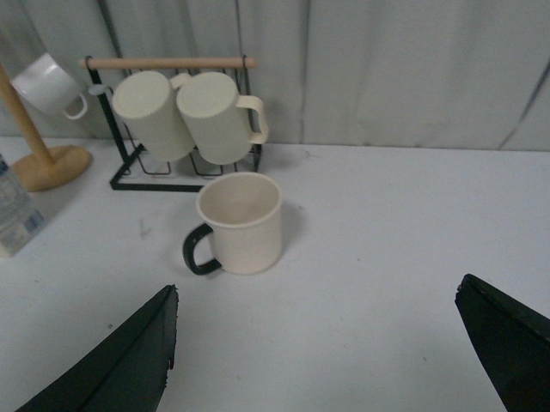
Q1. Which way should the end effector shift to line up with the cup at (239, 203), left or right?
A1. left

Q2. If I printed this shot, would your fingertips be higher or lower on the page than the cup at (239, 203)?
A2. lower

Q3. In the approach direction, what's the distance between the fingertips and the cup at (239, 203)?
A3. 11.9 inches

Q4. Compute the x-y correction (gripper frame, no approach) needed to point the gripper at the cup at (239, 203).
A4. left 2.1 inches, then down 5.5 inches

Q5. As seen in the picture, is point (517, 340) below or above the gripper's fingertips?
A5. below

